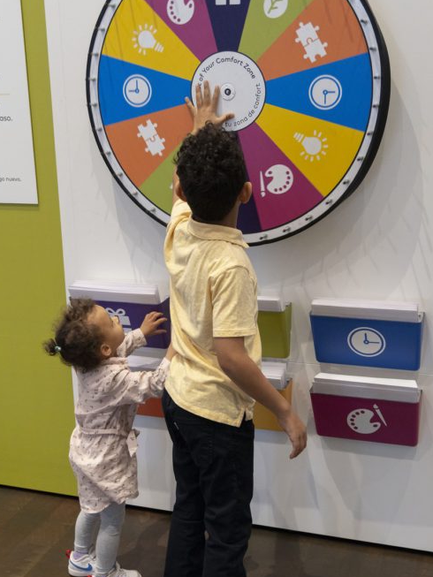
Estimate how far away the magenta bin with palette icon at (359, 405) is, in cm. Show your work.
Edges: (311, 405), (419, 413)
Physical size ≈ 30.2 cm
Size in pixels = sqrt((419 - 311)^2 + (413 - 405)^2) = 108 px
Focal length ≈ 750 px
Distance from the camera = focal length * physical size / size in pixels = 750 * 30.2 / 108 = 209.7 cm
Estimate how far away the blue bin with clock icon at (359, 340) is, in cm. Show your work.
Edges: (310, 329), (422, 339)
Physical size ≈ 30.7 cm
Size in pixels = sqrt((422 - 310)^2 + (339 - 329)^2) = 112 px
Distance from the camera = focal length * physical size / size in pixels = 750 * 30.7 / 112 = 205.6 cm
